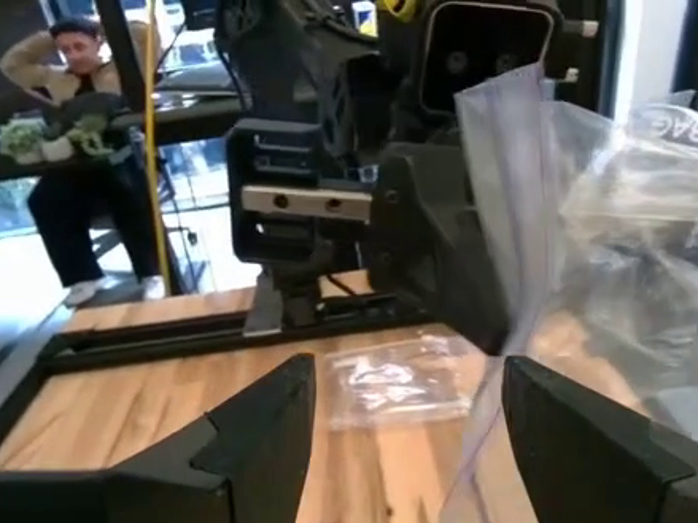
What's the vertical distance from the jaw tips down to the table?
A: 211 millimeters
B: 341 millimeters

B: 341 millimeters

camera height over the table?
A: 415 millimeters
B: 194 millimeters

A: 415 millimeters

